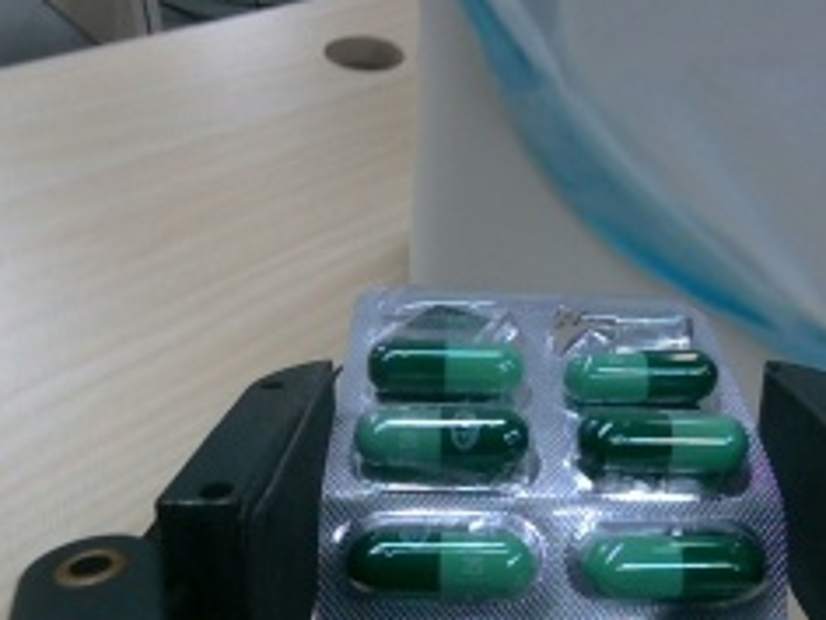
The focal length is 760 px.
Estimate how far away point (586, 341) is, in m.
0.116
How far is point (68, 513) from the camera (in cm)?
22.9
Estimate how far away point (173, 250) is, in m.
0.319
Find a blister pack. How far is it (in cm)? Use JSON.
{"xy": [551, 597], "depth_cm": 8.7}
